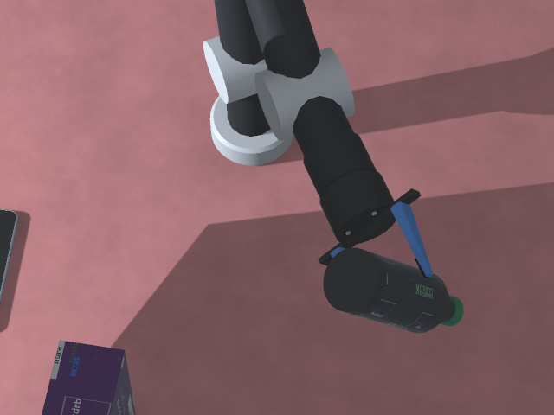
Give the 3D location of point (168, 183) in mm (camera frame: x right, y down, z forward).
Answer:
(-123, -27, 2706)

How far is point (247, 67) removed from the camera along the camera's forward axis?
256.9 cm

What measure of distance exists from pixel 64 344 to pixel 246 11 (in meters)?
0.40

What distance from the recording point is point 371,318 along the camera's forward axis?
2.24 m

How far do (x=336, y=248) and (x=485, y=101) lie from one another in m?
0.49

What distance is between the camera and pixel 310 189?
8.856 ft

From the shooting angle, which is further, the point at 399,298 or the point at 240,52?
the point at 240,52

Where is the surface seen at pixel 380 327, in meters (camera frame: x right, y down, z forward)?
(0.113, 0.131, 2.614)

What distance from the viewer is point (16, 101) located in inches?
108.77

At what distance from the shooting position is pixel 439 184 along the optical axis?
269.9cm

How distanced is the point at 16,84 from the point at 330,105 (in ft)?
1.77

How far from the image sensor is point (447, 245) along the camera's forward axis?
2662 millimetres

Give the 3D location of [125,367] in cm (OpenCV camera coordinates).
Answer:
(-15.5, 16.5, 245.4)

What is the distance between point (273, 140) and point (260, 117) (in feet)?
0.14

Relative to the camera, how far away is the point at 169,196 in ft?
8.85

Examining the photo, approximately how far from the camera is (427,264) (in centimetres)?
227.6

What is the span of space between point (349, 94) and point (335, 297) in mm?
253

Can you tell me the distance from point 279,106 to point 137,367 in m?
0.39

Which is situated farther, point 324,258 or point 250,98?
point 250,98

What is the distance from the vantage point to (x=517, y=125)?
273.5 centimetres
